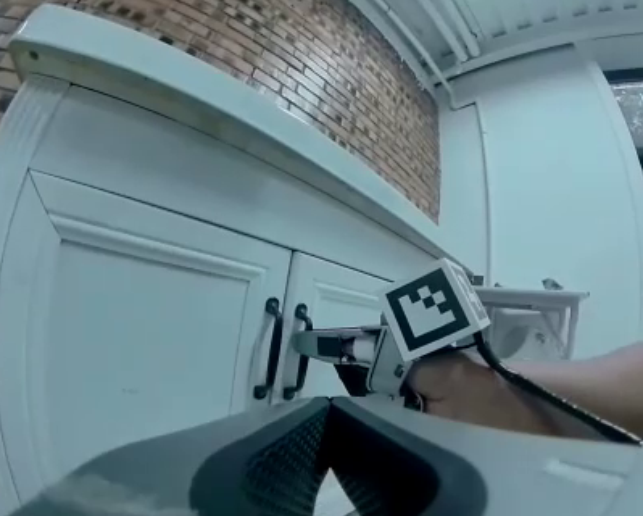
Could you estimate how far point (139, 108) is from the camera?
18.9 centimeters.

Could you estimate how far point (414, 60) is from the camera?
152.7 centimeters.

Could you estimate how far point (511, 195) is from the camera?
127.6 centimeters.

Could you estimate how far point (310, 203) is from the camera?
32.7 centimeters.

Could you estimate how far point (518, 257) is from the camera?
118.1 centimeters.

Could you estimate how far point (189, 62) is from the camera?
18.2 centimeters.

